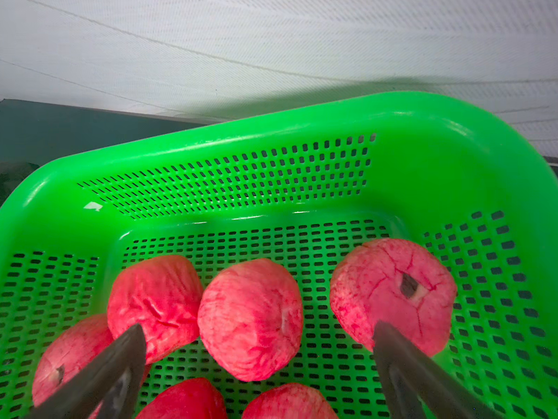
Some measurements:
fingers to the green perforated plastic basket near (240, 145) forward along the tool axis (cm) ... 10.0
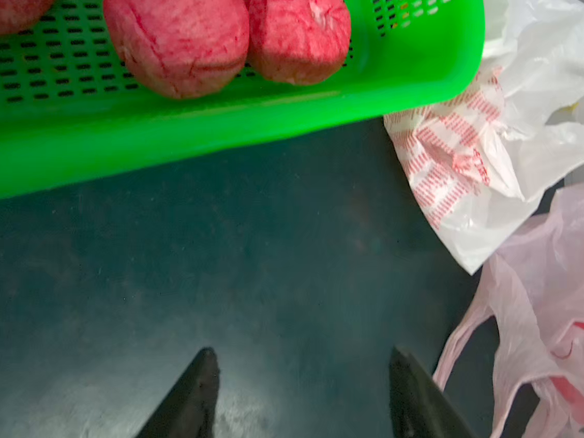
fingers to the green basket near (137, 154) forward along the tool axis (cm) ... 6.0
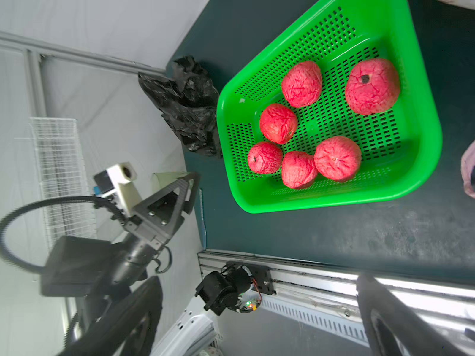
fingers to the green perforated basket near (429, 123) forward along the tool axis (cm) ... 15.2
